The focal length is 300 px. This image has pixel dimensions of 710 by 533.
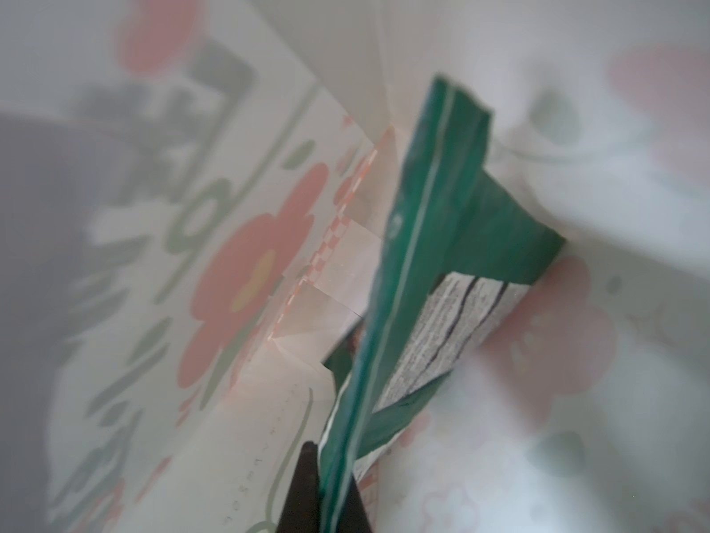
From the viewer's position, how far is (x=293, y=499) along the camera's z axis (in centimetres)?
6.4

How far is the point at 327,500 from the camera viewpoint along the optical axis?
6.6 cm

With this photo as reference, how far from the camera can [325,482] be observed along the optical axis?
0.232 ft

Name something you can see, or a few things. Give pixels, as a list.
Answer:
- dark green crisp bag [443, 220]

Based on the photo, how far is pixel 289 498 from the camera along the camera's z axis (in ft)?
0.212

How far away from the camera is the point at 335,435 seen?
73 mm
